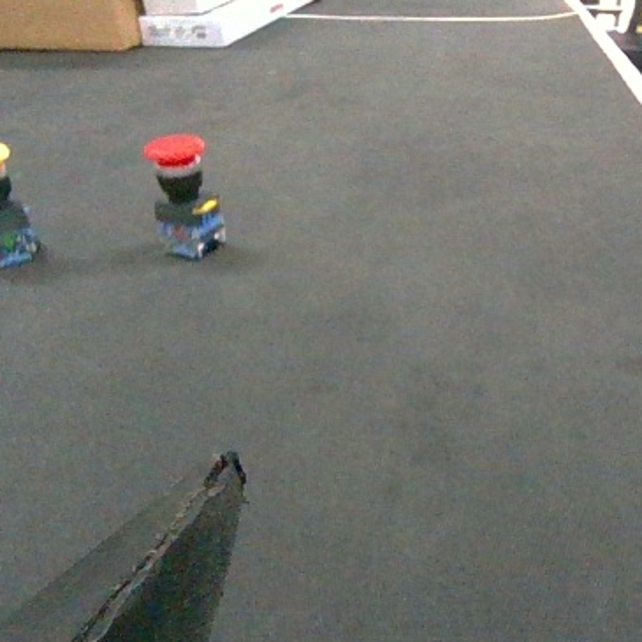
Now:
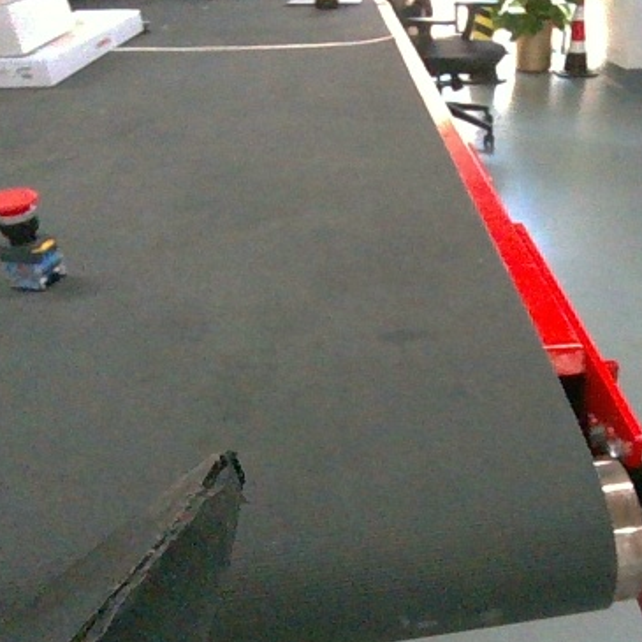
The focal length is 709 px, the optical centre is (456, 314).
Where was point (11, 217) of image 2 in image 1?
[173, 168]
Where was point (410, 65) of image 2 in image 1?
[600, 42]
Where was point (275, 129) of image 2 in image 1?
[456, 99]
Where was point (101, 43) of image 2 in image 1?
[274, 8]
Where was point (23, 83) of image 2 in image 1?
[197, 43]
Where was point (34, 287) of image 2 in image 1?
[189, 255]
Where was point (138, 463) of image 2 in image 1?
[305, 512]
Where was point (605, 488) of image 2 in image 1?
out of view
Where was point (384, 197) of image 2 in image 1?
[593, 183]
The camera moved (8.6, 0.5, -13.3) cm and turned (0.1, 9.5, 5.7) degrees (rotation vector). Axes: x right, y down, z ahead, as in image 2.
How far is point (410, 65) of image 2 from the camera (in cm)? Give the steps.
Same point in image 1: (600, 42)
Lens distortion: small
Corrected for the turn = (600, 42) rotated by (-0.1, -9.5, -5.7) degrees = (454, 41)
Shift in x = 454 − 410 = 44 px
Pixels from centre = 454 − 456 = -2 px
Depth = (focal length × move right − pixels from centre × move ahead) / shift = (709 × 8.6 − (-2) × (-13.3)) / 44 = (6097.4 − 26.6) / 44 = 6070.8 / 44 = 138.0 cm
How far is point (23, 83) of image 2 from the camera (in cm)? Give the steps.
Same point in image 1: (197, 43)
Lens distortion: small
Corrected for the turn = (197, 43) rotated by (-0.1, -9.5, -5.7) degrees = (25, 57)
Shift in y = 57 − 83 = -26 px
Pixels from centre = 57 − 314 = -257 px
Depth = (focal length × move down − pixels from centre × move ahead) / shift = (709 × 0.5 − (-257) × (-13.3)) / (-26) = (354.5 − 3418.1) / (-26) = -3063.6 / (-26) = 117.8 cm
